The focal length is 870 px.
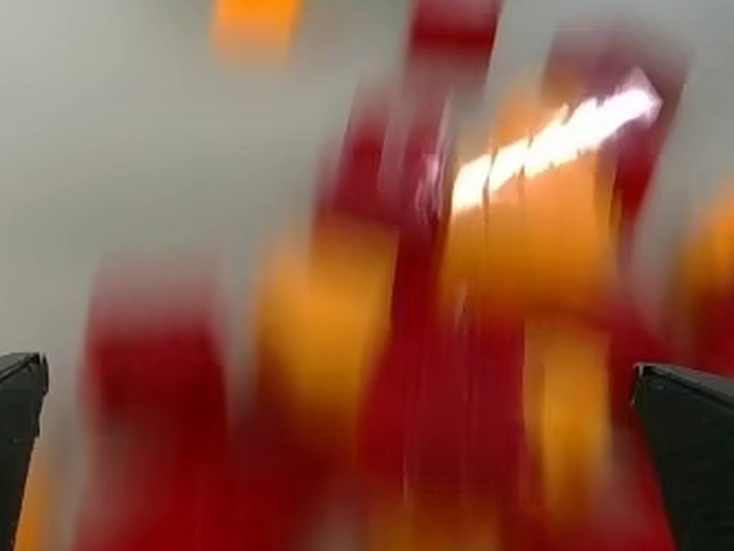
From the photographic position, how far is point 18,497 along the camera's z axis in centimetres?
9.0

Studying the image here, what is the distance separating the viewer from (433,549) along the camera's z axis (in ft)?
0.525

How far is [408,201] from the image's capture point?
0.201m

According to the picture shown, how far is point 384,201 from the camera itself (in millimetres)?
201

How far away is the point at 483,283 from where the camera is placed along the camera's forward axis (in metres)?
0.190

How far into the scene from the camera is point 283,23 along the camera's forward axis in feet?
1.051

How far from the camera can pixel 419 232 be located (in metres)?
0.196

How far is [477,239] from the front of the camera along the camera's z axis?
19.7 cm

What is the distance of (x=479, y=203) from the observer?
20.3 centimetres
